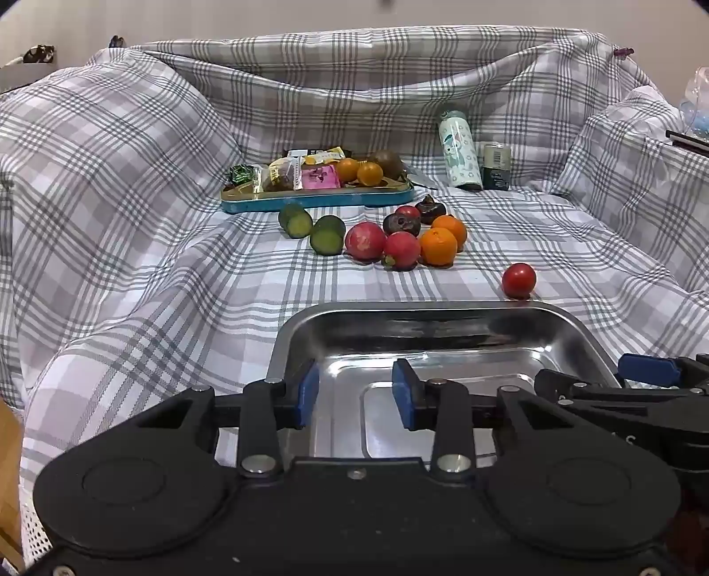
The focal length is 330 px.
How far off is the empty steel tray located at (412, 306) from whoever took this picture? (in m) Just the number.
0.265
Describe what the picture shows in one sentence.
A black gripper with blue-tipped fingers reaches over an empty metal tray on a plaid cloth, with assorted fruits and vegetables, a tray of mixed items and two cylindrical containers behind it.
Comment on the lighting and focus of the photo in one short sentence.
The scene is evenly and brightly lit, and most objects look reasonably sharp.
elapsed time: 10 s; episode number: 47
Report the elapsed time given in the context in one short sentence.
The elapsed time is 10 s.
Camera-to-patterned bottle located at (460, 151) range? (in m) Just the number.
0.567
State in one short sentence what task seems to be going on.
A robot gripper seems to be about to pick up produce, perhaps to place it in the metal tray.
